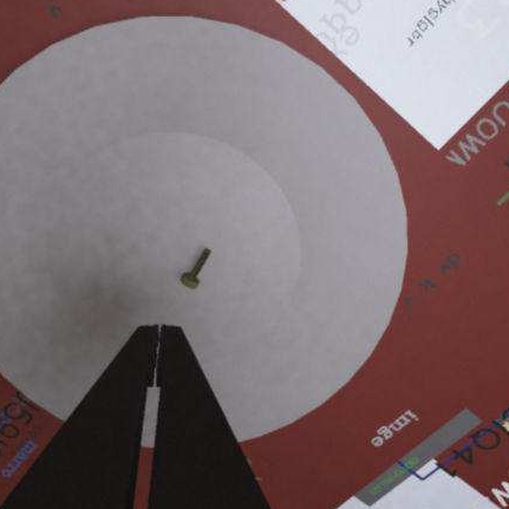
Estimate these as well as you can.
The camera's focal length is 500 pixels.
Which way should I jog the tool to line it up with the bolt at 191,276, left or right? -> right
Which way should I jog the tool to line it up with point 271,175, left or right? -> right
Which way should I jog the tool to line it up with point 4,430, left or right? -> left
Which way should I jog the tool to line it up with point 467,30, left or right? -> right
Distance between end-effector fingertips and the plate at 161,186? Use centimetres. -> 9.1 cm
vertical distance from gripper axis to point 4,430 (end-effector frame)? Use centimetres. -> down: 12.7 cm
